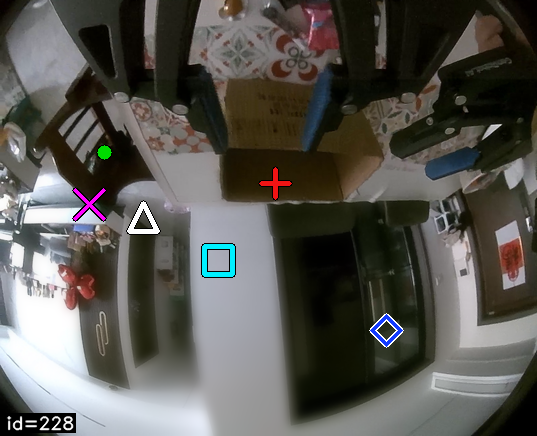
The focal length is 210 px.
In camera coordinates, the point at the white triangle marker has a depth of 2.51 m.
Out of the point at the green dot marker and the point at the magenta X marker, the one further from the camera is the point at the magenta X marker.
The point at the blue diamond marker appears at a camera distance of 1.34 m.
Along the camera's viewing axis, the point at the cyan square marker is 1.36 m out.
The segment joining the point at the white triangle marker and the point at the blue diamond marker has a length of 3.14 m.
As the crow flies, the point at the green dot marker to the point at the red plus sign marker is 0.53 m.
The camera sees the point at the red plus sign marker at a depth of 0.37 m.
